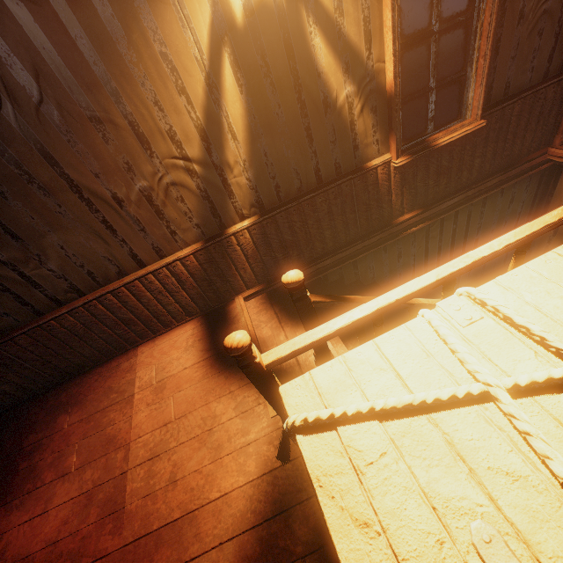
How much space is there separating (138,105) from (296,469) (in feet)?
9.45

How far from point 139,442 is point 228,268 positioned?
183 cm

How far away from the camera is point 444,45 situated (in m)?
3.10

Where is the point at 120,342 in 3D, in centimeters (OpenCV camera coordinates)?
(-187, 71, 327)

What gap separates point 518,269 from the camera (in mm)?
1519

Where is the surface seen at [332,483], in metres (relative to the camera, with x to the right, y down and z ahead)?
(0.20, 0.80, 1.12)

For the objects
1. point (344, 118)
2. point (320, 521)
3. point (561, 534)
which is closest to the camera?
point (561, 534)

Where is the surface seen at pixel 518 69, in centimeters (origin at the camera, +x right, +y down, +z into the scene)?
(243, -218, 288)

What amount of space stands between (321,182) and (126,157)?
5.88 feet

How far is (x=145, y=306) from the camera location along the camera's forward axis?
3090mm

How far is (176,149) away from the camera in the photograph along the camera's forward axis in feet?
7.66

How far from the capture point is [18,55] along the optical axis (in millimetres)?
1764

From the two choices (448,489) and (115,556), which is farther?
(115,556)

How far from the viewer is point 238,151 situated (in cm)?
250

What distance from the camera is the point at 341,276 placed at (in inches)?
152

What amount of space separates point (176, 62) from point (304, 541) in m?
3.28

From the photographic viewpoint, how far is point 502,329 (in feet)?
4.37

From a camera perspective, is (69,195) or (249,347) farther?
(69,195)

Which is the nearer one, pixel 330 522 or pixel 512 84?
pixel 330 522

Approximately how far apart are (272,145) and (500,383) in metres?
2.38

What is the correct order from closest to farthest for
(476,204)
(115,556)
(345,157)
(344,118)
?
1. (115,556)
2. (344,118)
3. (345,157)
4. (476,204)

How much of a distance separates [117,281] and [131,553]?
85.5 inches

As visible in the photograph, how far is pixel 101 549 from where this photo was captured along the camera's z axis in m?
2.01
